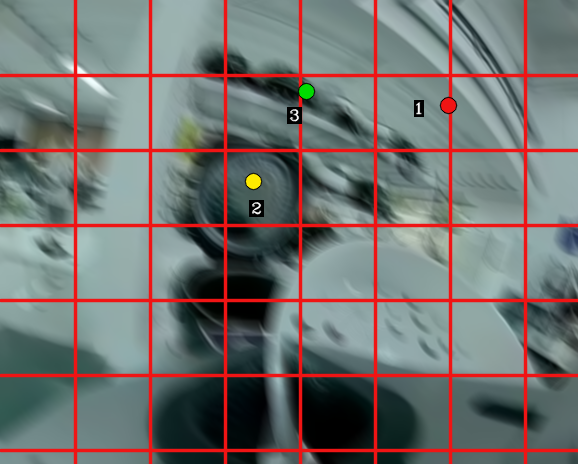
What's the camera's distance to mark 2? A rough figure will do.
0.5 m
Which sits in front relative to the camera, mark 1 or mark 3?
mark 3
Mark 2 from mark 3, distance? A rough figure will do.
0.9 m
